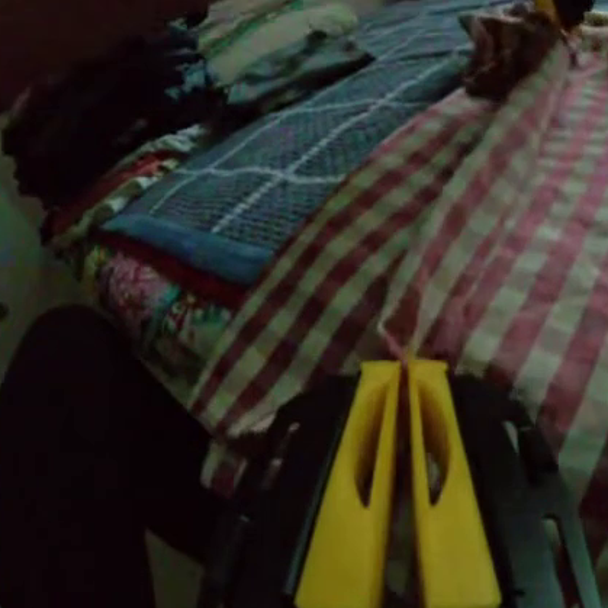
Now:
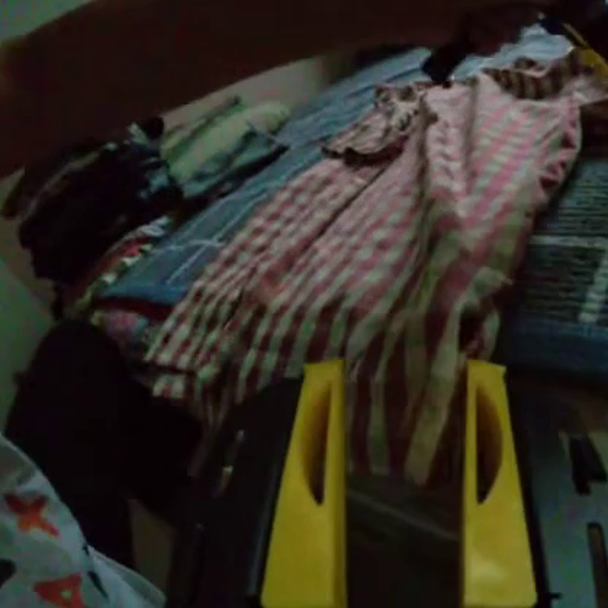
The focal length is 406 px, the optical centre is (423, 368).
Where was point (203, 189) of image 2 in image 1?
[256, 95]
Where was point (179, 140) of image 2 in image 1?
[221, 33]
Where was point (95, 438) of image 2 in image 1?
[98, 478]
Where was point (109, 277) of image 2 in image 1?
[116, 202]
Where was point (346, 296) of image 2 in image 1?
out of view
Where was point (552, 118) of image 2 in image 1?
out of view
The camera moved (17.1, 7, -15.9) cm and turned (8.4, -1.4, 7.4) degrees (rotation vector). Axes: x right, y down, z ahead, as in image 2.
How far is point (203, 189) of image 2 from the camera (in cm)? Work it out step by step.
Match in image 1: (256, 95)
Lens distortion: too large to triangulate
Depth by eye ≈ 73.6 cm
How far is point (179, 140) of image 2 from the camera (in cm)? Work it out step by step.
Match in image 1: (221, 33)
Lens distortion: too large to triangulate
Depth by eye ≈ 94.2 cm
